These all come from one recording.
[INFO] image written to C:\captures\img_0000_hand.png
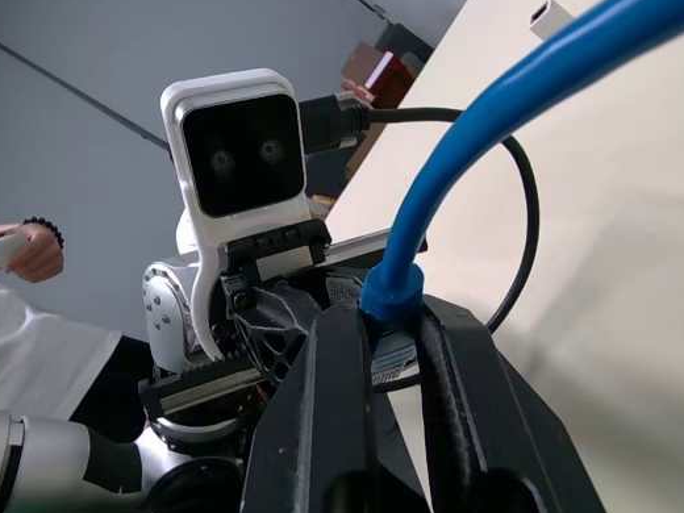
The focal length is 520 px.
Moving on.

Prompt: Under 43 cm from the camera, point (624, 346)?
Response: yes

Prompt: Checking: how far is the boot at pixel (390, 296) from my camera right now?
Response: ~8.8 cm

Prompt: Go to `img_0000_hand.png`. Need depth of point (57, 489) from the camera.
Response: ~27.9 cm

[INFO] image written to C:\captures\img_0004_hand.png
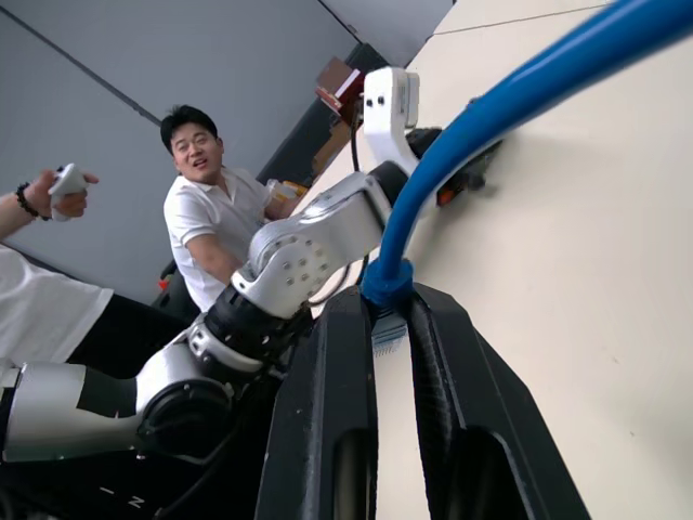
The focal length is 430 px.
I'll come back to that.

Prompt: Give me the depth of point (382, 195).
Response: ~31.4 cm

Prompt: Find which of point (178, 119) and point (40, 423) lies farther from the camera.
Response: point (178, 119)

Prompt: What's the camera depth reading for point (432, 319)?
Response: ~7.7 cm

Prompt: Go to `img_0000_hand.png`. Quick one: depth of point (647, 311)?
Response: ~21.9 cm

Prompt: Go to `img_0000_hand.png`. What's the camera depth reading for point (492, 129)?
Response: ~6.2 cm

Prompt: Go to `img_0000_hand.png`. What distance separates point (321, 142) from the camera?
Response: ~19.5 cm

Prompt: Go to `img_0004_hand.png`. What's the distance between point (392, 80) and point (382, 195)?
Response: ~8.0 cm

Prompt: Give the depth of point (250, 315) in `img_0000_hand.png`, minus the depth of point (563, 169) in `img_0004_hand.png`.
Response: -11.9 cm

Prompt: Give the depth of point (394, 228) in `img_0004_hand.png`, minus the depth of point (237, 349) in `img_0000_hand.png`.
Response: -12.0 cm

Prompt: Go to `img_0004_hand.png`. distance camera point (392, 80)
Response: ~29.7 cm

